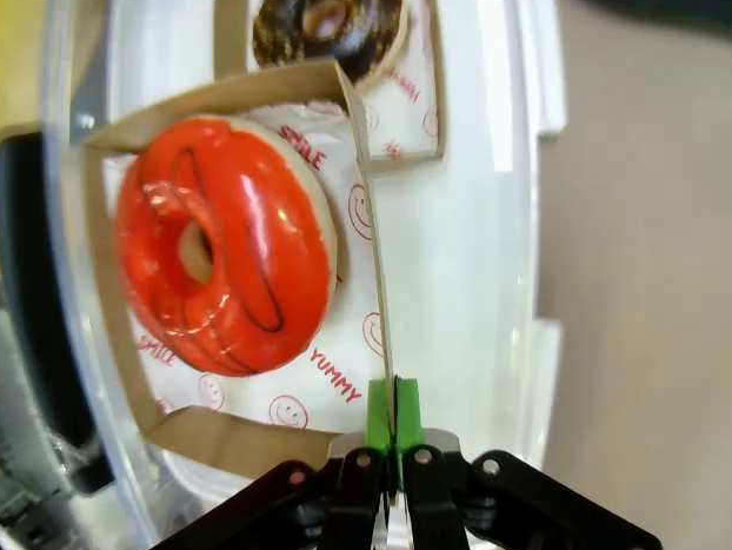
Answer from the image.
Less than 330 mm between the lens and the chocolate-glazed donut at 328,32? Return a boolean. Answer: True
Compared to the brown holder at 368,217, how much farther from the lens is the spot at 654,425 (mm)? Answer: 109
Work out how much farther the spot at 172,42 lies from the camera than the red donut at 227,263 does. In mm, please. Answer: 144
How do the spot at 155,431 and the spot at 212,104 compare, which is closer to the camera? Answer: spot at 212,104
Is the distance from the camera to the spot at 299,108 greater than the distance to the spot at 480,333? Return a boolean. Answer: False
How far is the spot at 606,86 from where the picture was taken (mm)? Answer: 201
